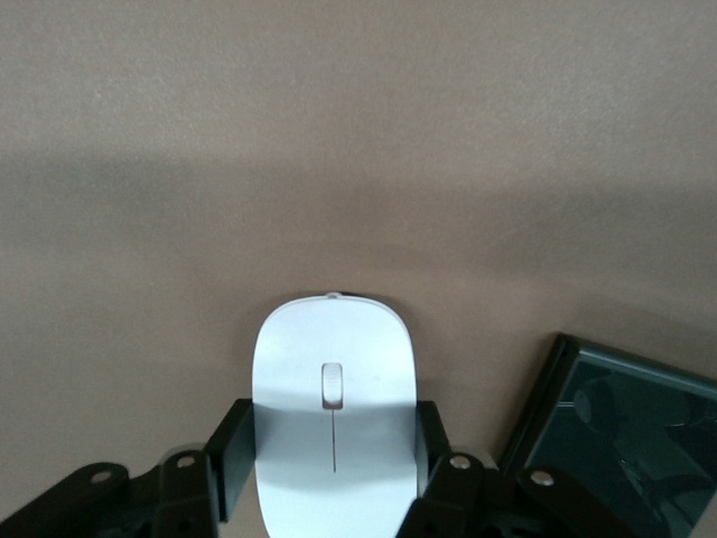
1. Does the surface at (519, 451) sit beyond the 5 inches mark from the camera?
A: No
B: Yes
B
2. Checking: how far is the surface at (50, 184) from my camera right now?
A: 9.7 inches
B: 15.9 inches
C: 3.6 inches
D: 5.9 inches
D
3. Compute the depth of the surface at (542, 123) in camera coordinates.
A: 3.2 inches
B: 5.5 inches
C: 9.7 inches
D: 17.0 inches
B
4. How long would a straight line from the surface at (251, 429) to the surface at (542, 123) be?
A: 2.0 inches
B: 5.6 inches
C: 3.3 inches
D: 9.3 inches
B
